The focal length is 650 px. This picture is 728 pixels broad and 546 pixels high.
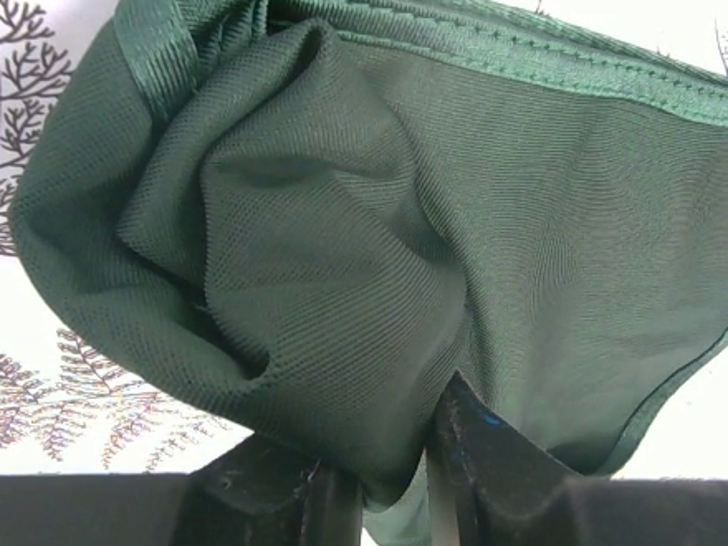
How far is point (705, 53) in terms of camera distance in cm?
12.3

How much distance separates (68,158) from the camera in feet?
0.313

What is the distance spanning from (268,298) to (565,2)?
0.068m

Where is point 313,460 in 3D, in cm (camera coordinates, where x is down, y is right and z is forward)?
(2.4, -0.6, 8.3)

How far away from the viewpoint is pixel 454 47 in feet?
0.342

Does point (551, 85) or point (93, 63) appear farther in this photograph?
point (551, 85)

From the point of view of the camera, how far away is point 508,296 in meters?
0.163

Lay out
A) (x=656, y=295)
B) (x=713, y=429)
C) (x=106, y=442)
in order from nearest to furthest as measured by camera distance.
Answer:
(x=106, y=442) → (x=656, y=295) → (x=713, y=429)

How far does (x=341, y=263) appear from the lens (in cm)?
9.8

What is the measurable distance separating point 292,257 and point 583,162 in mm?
72

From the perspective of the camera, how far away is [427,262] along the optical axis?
11.5cm

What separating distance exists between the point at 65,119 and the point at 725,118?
0.130m

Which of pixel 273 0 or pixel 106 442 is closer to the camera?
pixel 273 0

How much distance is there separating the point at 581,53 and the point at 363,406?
72 millimetres

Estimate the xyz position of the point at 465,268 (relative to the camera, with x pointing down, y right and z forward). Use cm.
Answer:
(-0.1, 2.3, 14.7)

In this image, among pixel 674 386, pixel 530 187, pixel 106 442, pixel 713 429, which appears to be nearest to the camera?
pixel 530 187

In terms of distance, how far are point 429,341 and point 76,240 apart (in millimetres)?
57

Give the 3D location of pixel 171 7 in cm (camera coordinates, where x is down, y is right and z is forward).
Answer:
(-3.4, -2.5, 8.6)

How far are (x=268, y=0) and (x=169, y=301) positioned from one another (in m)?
0.047

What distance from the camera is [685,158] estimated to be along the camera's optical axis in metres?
0.144

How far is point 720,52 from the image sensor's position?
12.4 cm

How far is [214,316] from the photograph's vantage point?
3.82 inches

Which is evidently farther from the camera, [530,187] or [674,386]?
[674,386]
